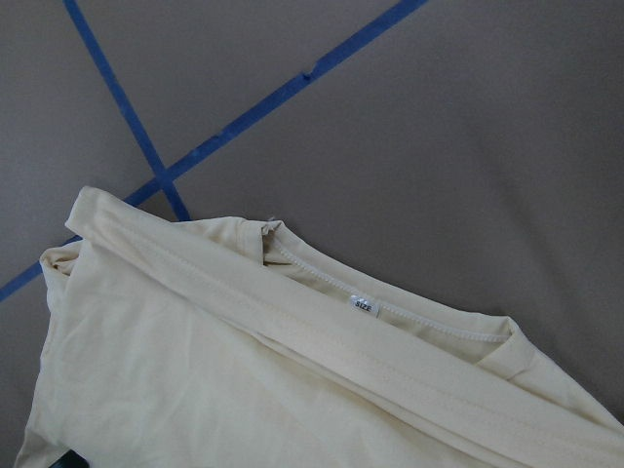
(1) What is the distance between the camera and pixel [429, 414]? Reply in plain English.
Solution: Pixel [429, 414] sits about 0.269 meters away.
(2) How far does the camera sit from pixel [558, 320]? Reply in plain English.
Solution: Around 0.258 meters.
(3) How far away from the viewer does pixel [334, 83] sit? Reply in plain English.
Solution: The depth is 0.288 meters.
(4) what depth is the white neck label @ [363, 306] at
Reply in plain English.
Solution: Its depth is about 0.286 meters.
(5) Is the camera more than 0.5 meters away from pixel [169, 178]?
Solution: no
